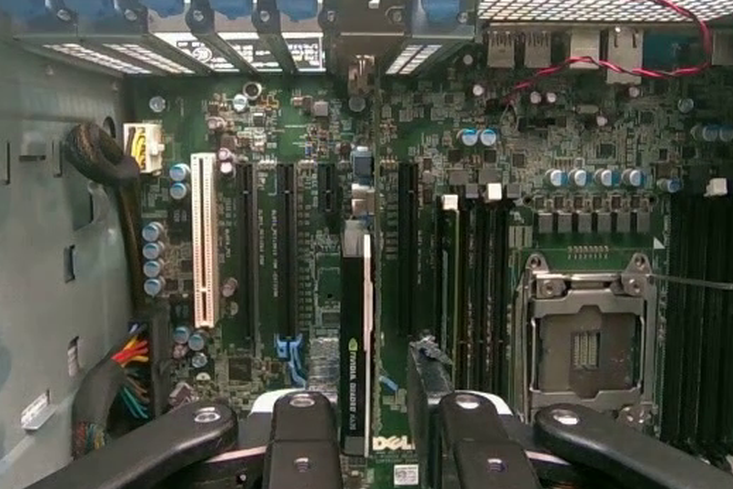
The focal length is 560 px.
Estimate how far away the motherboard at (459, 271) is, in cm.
29.2
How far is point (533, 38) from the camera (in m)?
0.266
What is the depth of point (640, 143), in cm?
28.7
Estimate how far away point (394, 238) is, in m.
0.286
